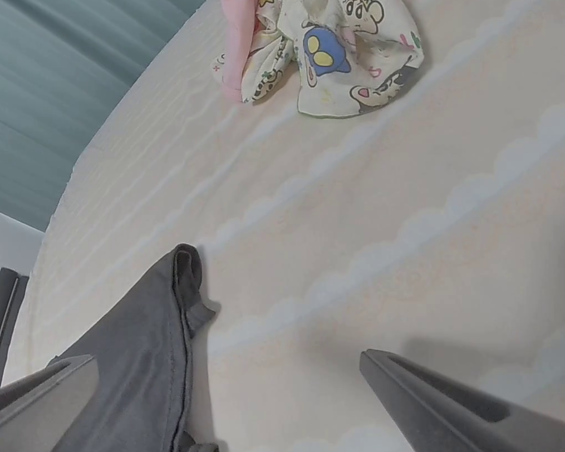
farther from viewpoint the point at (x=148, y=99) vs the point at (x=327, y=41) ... the point at (x=148, y=99)
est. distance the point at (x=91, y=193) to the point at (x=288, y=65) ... 636 millimetres
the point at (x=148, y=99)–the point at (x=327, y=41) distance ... 647 millimetres
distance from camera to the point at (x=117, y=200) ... 453 millimetres
